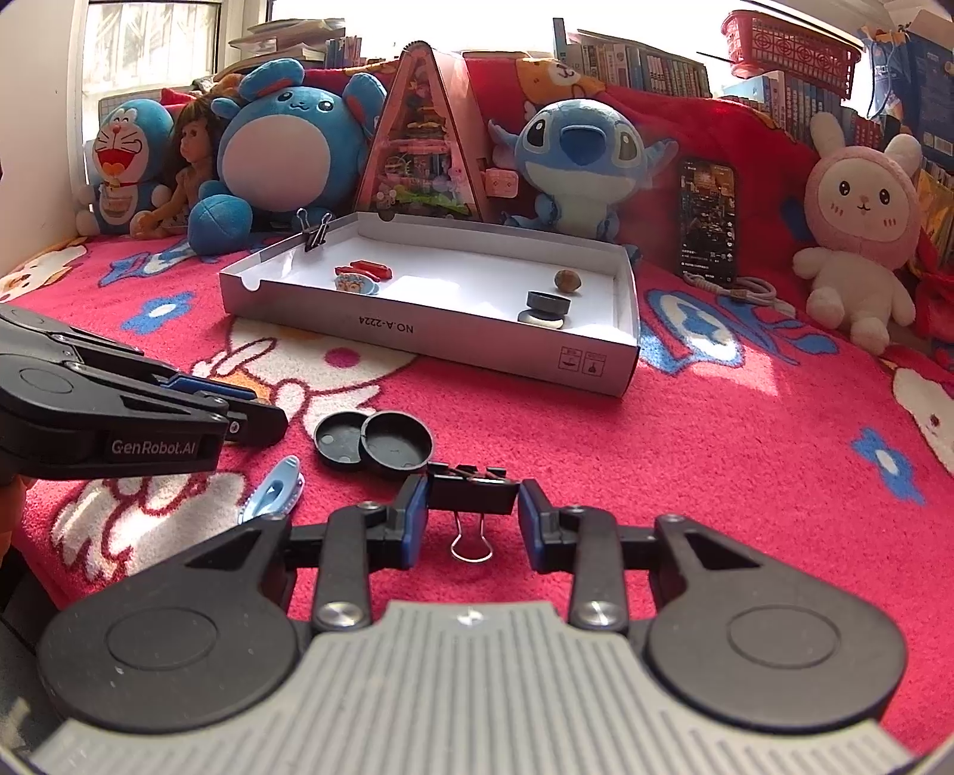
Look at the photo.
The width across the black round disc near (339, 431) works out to 2 centimeters.
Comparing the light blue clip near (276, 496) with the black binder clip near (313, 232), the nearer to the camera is the light blue clip.
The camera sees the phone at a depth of 46 centimeters.
